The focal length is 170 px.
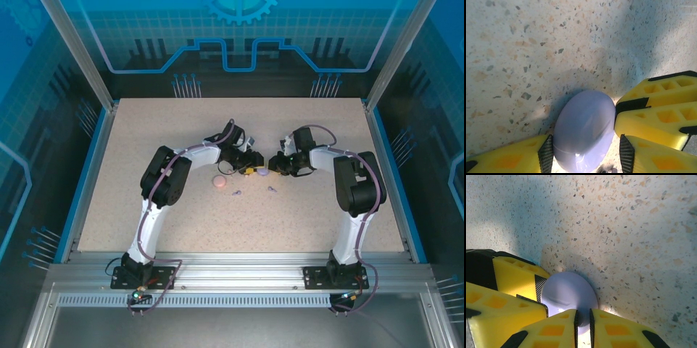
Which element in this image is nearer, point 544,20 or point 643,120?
point 544,20

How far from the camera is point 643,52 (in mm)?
165

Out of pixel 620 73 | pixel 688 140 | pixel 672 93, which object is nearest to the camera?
pixel 688 140

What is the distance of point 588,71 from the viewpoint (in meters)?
0.11

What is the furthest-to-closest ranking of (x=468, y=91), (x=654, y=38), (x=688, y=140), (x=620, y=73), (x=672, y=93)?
(x=654, y=38), (x=620, y=73), (x=672, y=93), (x=688, y=140), (x=468, y=91)

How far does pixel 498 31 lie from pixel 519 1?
0.01 m

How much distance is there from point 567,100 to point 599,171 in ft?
0.30

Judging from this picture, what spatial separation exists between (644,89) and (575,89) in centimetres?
5.4

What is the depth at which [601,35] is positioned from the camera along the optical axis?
0.360ft

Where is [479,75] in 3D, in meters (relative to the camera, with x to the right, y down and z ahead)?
(-0.037, -0.004, 0.063)

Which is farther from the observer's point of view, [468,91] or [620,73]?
[620,73]

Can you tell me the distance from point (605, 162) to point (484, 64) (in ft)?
0.47

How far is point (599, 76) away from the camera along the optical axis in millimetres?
119

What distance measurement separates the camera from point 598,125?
0.310ft

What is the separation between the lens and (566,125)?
85 mm

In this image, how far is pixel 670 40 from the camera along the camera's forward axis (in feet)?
0.71

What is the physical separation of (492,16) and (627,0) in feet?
0.32

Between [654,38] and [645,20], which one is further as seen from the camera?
[654,38]

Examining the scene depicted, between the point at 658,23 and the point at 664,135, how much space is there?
0.13m

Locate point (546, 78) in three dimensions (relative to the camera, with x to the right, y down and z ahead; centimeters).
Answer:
(-1.7, -0.4, 8.6)

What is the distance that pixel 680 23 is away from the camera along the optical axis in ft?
0.77

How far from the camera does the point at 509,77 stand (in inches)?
2.82

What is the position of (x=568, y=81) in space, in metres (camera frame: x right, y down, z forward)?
(-0.008, -0.003, 0.098)
